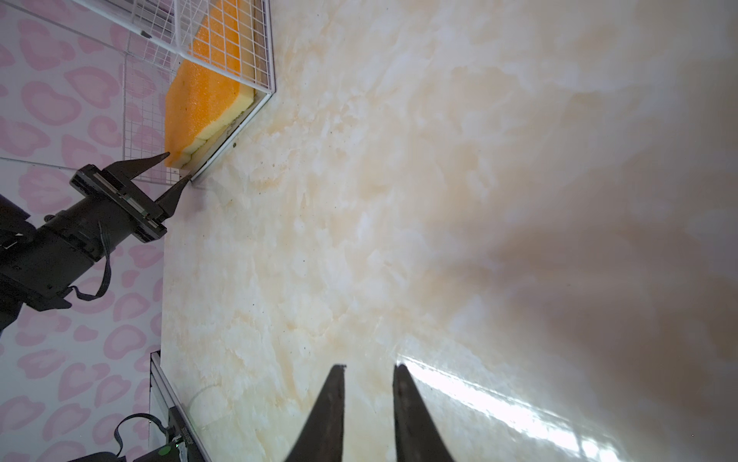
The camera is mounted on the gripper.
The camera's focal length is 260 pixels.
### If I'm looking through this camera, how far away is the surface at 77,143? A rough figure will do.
Its depth is about 521 mm.

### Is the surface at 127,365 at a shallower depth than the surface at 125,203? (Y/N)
N.

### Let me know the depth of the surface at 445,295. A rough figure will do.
Estimated at 138 mm.

